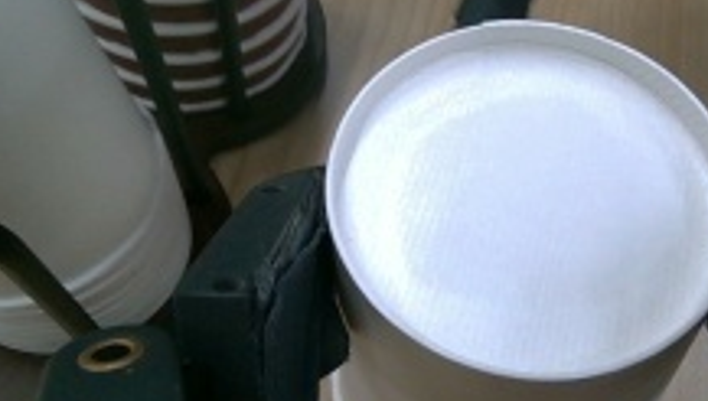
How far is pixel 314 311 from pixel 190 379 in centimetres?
2.0

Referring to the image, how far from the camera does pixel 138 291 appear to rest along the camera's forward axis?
223mm

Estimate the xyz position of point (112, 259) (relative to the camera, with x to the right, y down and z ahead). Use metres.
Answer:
(-0.064, 0.016, 0.202)

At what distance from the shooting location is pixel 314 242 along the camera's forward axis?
0.089 meters

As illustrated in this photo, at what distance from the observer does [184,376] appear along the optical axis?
0.242 feet

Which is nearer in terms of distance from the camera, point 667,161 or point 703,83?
point 667,161

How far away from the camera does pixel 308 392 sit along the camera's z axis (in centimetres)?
8.8

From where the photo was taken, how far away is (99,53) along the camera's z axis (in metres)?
0.183

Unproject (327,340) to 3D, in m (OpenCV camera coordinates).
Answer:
(-0.003, 0.019, 0.096)

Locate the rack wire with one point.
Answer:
(145,1)

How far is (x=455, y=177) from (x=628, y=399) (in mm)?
37

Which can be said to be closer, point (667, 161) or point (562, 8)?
point (667, 161)

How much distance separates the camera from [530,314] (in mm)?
84

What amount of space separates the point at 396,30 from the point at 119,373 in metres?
0.267

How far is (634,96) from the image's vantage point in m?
0.101

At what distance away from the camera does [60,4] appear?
162 mm

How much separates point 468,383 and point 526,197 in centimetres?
2.6

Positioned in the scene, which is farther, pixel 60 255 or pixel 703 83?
pixel 703 83
